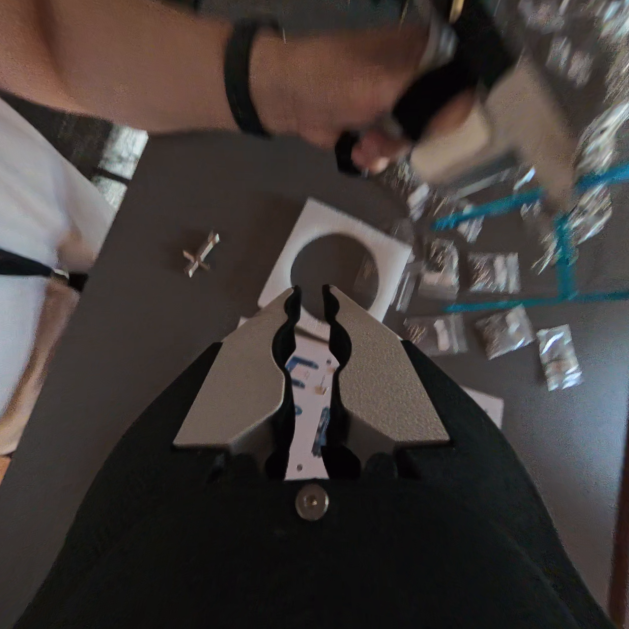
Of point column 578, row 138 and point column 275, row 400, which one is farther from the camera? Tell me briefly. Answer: The more distant is point column 578, row 138.
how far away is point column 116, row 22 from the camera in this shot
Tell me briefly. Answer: That's 0.203 metres.
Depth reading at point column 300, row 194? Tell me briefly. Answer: 0.281 metres.
